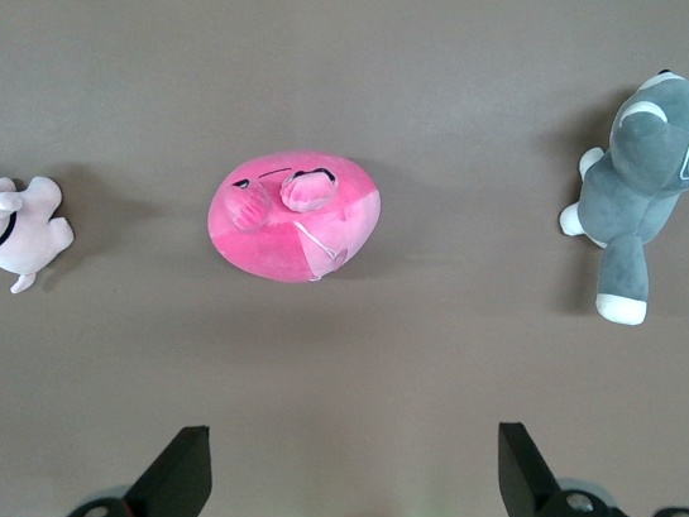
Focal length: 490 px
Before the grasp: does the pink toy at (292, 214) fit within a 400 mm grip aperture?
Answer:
Yes.
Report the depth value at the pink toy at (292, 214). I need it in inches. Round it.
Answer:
Roughly 19 in.
